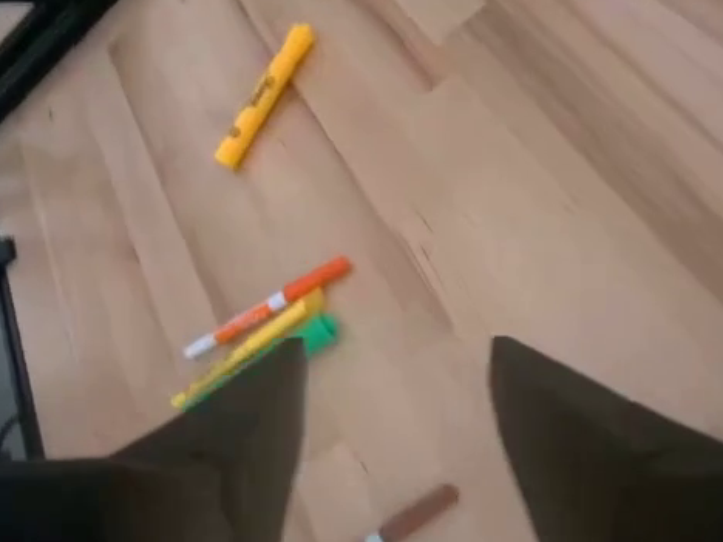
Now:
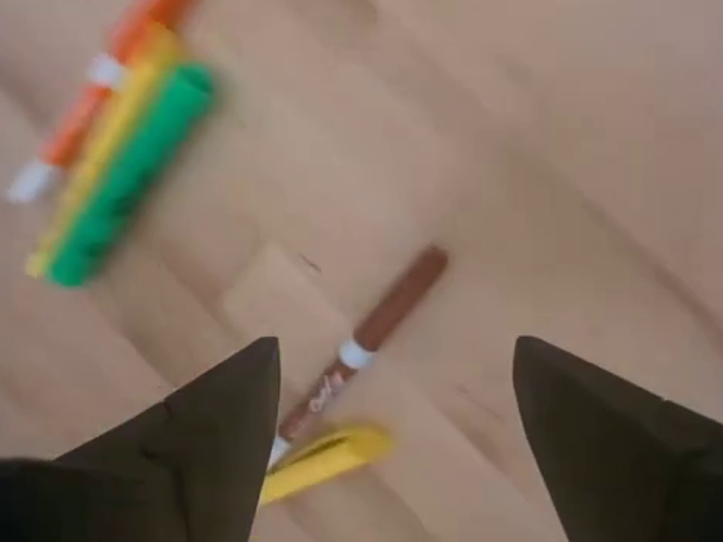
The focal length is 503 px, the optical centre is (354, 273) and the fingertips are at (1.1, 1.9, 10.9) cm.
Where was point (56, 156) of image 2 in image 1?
[220, 337]
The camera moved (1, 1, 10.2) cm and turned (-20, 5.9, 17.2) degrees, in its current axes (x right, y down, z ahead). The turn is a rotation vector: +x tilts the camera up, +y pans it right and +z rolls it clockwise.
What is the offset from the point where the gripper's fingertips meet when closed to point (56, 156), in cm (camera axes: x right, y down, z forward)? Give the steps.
In image 1: (220, 337)
Lens distortion: small
Without the rotation = (220, 337) rotated by (20, -5.9, -17.2) degrees = (162, 208)
Disparity in x = 162 - 56 = 106 px
Pixels from centre = 162 - 354 = -192 px
Depth = (focal length · move right - pixels from centre · move ahead) / disparity = (503 · 1 - (-192) · 10.2) / 106 = (503 - (-1958.4)) / 106 = 2461.4 / 106 = 23.2 cm
Right of the camera ≈ -13.9 cm
Down from the camera ≈ -5.4 cm
Offset = (right, down, depth) - fingertips = (-13.9, -5.4, 23.2) - (1.1, 1.9, 10.9) = (-15.0, -7.3, 12.3) cm
Between the fingers? no
